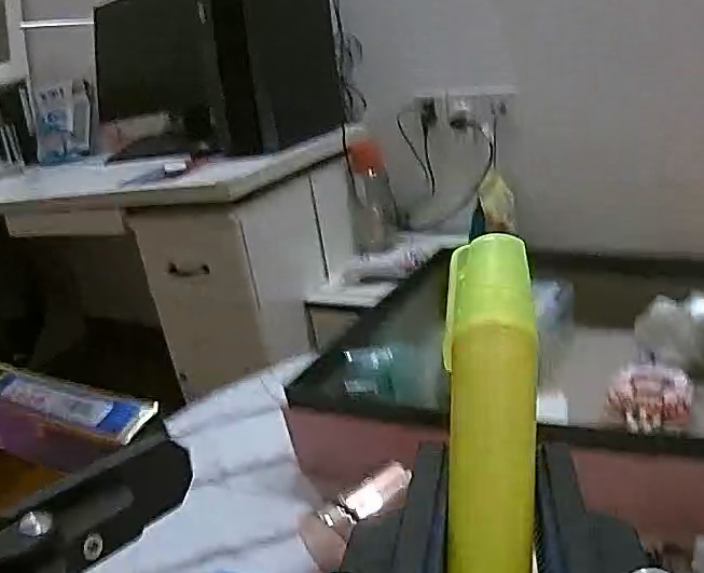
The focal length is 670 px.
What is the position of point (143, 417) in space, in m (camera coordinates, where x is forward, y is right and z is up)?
(0.147, -0.049, -0.029)

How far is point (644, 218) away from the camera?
1346 mm

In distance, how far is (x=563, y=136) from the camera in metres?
1.372

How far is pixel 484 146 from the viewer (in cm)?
145.5

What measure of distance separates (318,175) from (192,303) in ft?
1.248

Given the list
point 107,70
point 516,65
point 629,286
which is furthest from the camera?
point 107,70

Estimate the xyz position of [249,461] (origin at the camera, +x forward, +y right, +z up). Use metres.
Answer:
(0.405, -0.067, -0.108)

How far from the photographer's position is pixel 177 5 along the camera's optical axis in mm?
1562

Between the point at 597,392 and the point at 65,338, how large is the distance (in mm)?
2409

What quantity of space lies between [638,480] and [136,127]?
1919 mm

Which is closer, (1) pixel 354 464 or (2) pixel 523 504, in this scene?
(2) pixel 523 504

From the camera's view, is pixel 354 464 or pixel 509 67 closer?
pixel 354 464

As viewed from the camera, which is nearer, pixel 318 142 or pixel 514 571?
pixel 514 571

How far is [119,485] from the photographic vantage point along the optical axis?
13.0cm

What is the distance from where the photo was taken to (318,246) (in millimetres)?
1442

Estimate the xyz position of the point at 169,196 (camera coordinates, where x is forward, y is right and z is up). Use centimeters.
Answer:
(125.5, -35.8, 17.1)

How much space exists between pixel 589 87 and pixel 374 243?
23.64 inches

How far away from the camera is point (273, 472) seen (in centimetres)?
39.1

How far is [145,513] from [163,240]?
1233mm

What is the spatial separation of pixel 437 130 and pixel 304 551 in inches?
51.08

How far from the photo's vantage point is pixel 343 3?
1518 millimetres

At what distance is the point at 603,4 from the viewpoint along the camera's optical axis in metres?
1.222

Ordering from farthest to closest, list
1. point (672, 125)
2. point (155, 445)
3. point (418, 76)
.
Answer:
point (418, 76)
point (672, 125)
point (155, 445)
